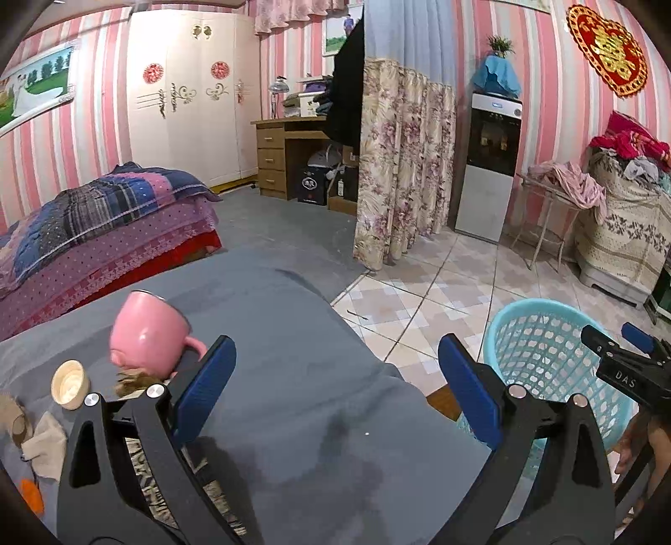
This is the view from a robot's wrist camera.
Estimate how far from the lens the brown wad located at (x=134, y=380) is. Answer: The brown wad located at (x=134, y=380) sits about 5.8 inches away.
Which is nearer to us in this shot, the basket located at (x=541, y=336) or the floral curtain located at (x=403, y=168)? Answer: It looks like the basket is nearer.
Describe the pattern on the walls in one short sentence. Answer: The walls have pink and white vertical stripes.
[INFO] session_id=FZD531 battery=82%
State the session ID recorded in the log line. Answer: FZD531
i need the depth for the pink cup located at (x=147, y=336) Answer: I'd estimate 6.9 inches.
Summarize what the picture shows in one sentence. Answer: Black gripper arms with blue pads are seen over a grey-covered surface holding a pink mug, in a home with a bed, a wardrobe, a desk, a curtain and a turquoise basket.
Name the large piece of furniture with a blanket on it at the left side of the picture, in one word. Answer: Bed
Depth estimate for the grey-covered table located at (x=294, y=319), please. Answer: That's 11.0 inches.
